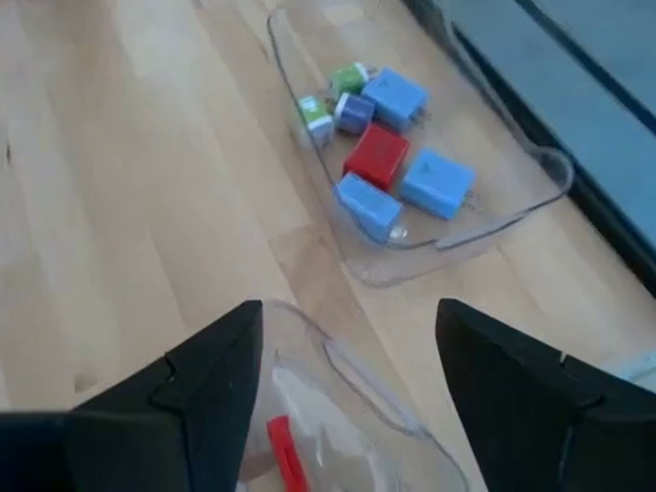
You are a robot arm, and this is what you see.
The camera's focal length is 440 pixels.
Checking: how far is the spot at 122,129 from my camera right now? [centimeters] 44.4 centimeters
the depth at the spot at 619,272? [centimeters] 41.2 centimeters
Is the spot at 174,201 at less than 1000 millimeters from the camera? yes
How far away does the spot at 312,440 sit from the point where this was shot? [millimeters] 335 millimeters
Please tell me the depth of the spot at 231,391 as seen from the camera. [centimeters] 7.7 centimeters
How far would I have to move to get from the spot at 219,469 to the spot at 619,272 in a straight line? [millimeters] 443 millimeters
